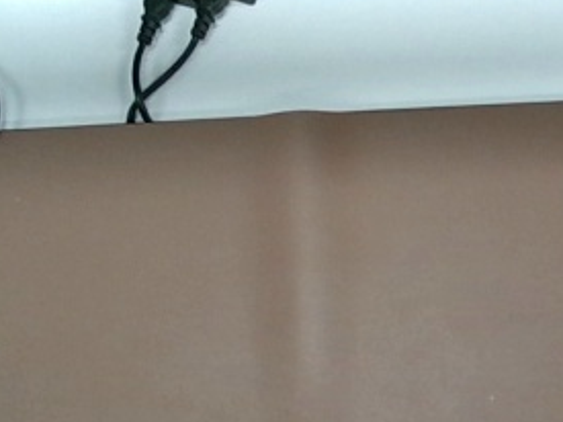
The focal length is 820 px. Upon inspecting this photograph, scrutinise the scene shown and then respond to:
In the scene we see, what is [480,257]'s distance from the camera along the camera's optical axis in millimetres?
615

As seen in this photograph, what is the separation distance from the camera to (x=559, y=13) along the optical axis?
26.42 inches

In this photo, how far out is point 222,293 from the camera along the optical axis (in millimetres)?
623

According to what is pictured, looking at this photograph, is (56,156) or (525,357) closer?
(525,357)

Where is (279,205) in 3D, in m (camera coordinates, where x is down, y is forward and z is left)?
(-0.004, 0.651, 0.001)

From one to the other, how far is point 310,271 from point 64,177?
0.712 feet

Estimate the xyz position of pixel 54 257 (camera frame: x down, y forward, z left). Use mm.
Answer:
(37, 649, 174)

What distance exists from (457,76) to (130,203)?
289mm

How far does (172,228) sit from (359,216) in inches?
5.76

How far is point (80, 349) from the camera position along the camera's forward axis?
61.7 centimetres

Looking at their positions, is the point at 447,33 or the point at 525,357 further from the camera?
the point at 447,33

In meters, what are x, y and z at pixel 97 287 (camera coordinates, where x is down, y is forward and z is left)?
(0.059, 0.634, 0.139)

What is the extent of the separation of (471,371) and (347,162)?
19.6 cm

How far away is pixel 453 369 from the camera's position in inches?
22.93

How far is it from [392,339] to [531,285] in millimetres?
115

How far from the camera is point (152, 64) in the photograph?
0.692 m

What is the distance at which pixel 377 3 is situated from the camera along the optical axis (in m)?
0.687

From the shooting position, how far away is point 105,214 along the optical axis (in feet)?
2.170

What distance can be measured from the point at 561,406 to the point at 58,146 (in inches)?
17.72

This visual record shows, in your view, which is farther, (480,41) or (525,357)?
(480,41)

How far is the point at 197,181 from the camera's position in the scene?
26.27 inches
